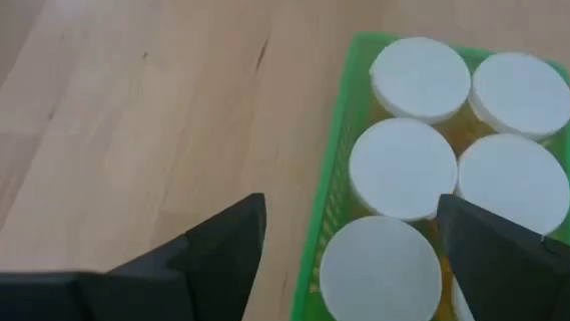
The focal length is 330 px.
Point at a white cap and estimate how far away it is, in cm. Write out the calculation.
Location: (382, 285)
Edges: (320, 279), (441, 279)
Apparent size = 441 - 320 = 121 px
Physical size: about 4.5 cm
Depth = focal length * physical size / apparent size = 330 * 4.5 / 121 = 12.3 cm
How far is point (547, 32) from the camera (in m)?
0.244
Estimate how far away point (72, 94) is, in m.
0.232
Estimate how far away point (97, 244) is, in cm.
19.4
